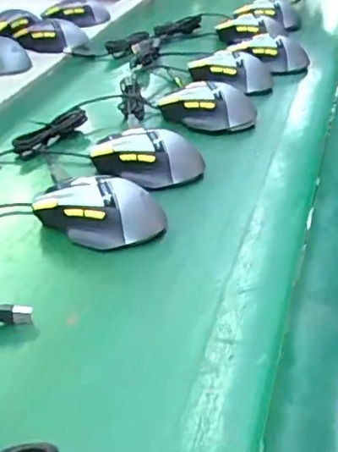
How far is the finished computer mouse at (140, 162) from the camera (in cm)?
58.2
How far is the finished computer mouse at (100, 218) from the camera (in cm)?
50.3
